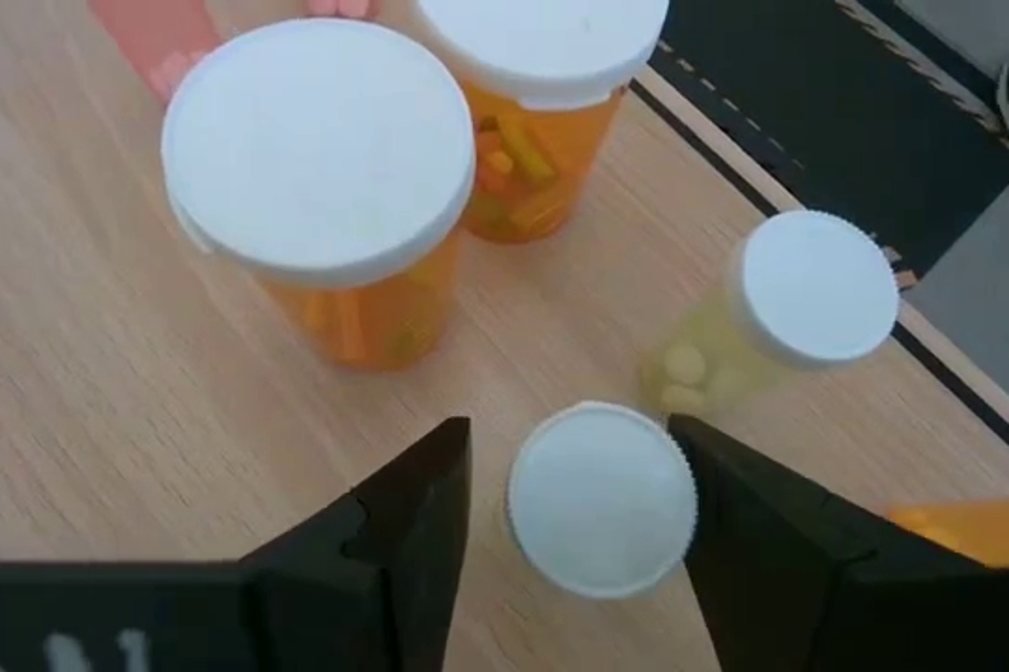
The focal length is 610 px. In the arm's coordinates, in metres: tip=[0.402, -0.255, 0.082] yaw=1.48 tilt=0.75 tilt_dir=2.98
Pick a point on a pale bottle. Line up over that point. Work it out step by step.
Pale bottle: pixel (787, 307)
Going straight down, the gripper lands at: (573, 441)
Offset right in the picture ≈ 0.030 m
Offset up in the picture ≈ 0.016 m
Picture right, in the arm's axes = (cos(yaw), sin(yaw)) = (cos(1.48), sin(1.48)) = (0.091, 0.996)
Picture up, in the arm's axes = (-sin(yaw), cos(yaw)) = (-0.996, 0.091)
Move = offset right · picture right + offset up · picture up = 0.030 · (0.091, 0.996) + 0.016 · (-0.996, 0.091) = (-0.013, 0.031) m
Target = tip + move = (0.402, -0.255) + (-0.013, 0.031) = (0.389, -0.224) m
Distance to move = √((-0.013)² + 0.031²) = 0.034 m
Lined up before the move (within 0.02 m)? 0.034 ≥ 0.02, so no
